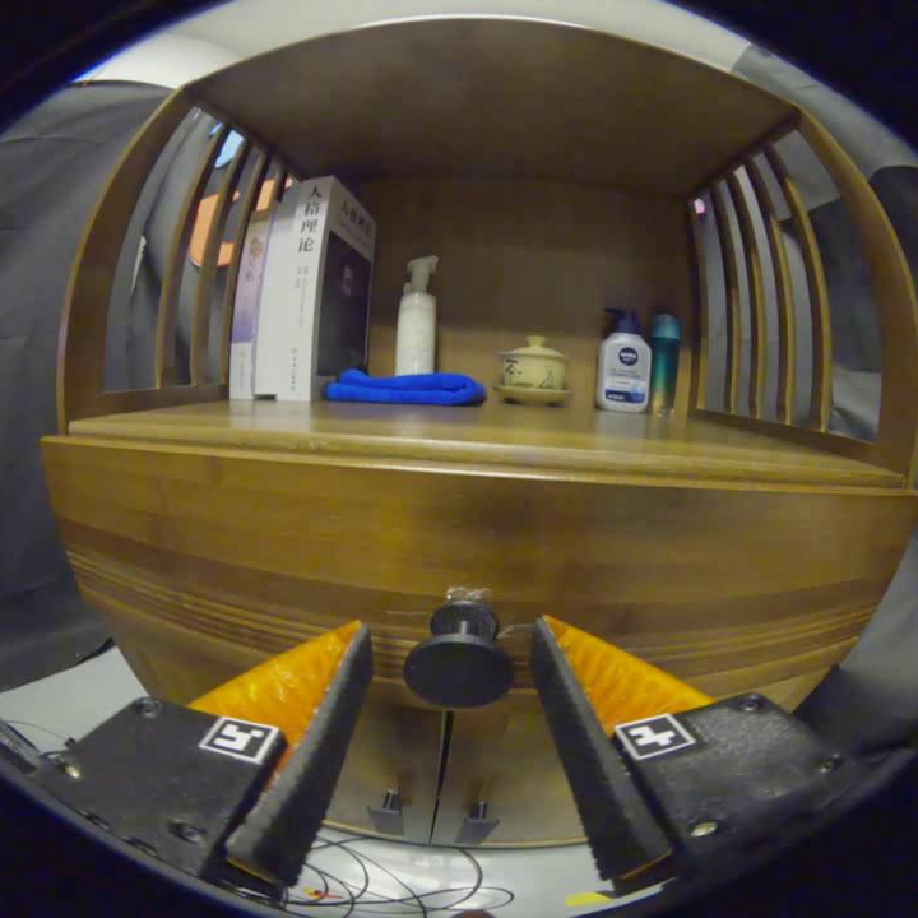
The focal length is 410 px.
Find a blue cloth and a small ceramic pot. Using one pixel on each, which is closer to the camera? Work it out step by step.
Blue cloth: at (427, 386), depth ≈ 35.9 cm
Small ceramic pot: at (529, 365), depth ≈ 40.4 cm
Compare the depths: 35.9 < 40.4
Closer to the camera: blue cloth
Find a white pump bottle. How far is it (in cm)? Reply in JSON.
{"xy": [417, 310], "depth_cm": 43.1}
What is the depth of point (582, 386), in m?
0.48
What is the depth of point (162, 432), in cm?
16.9
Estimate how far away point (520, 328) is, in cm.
47.0
